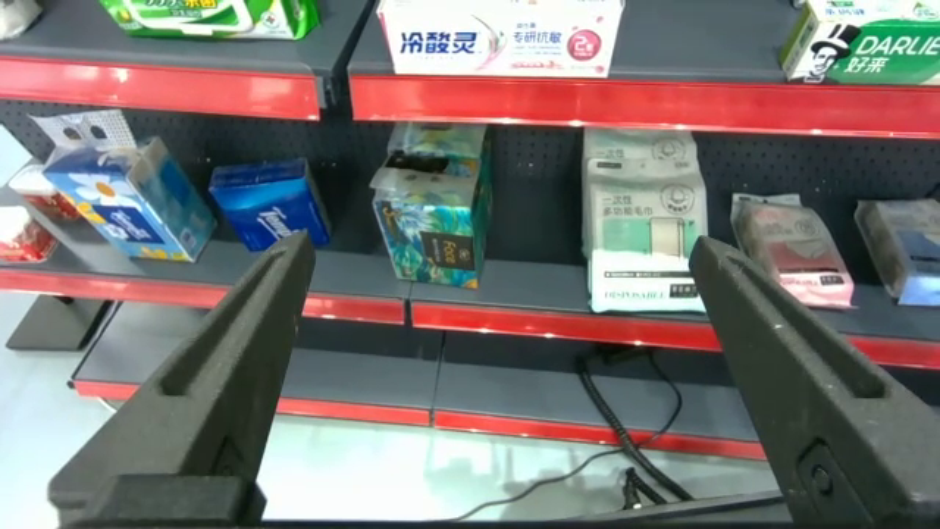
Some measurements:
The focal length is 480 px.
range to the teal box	623 mm
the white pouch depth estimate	724 mm
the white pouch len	239 mm
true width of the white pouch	165 mm
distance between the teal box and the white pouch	324 mm
